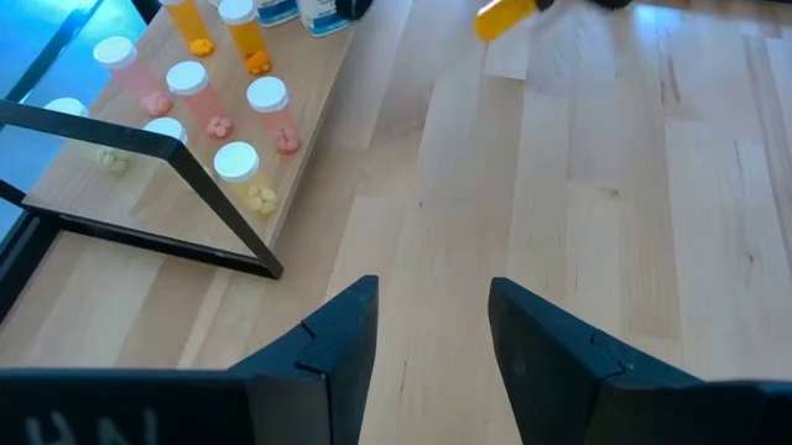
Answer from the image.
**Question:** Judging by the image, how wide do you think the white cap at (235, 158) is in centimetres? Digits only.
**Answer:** 2.7

